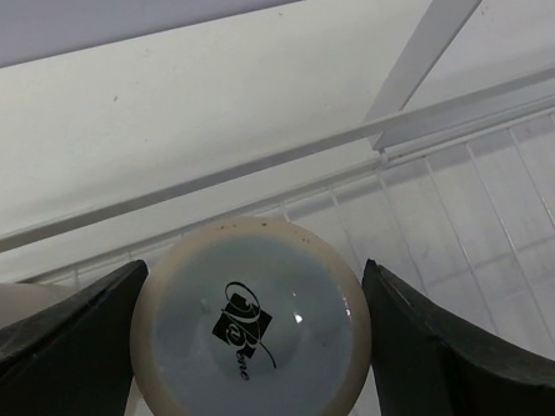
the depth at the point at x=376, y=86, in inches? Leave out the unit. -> 12.5
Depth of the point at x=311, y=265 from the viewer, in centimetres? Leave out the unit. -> 13.6
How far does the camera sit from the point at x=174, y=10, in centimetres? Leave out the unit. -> 30.4
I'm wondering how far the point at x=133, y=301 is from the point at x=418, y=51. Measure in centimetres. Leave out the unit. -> 12.2
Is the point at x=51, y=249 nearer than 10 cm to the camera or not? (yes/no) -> no
